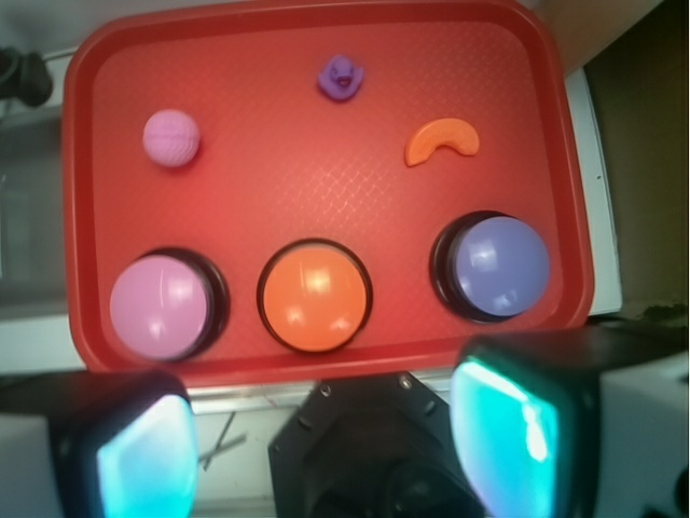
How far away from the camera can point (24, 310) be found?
0.950ft

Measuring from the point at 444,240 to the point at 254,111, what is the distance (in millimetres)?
186

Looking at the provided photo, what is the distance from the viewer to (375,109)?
0.294m

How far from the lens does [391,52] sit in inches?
11.68

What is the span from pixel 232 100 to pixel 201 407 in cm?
25.2

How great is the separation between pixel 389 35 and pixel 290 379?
11.75 inches

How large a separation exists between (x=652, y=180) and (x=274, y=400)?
1.150ft

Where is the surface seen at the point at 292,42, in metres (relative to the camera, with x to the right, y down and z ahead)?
(-0.030, -0.189, 0.296)

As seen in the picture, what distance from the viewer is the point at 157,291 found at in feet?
0.812

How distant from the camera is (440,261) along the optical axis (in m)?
0.275

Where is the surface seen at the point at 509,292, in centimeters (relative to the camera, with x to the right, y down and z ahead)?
(13.1, 2.1, 25.3)

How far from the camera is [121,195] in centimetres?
28.6

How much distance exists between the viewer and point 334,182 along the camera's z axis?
28.9 cm

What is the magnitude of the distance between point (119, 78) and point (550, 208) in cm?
38.5

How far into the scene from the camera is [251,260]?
285 millimetres

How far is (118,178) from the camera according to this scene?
0.287 metres

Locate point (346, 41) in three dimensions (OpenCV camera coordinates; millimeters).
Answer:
(16, -190, 297)

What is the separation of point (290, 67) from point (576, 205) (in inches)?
10.37
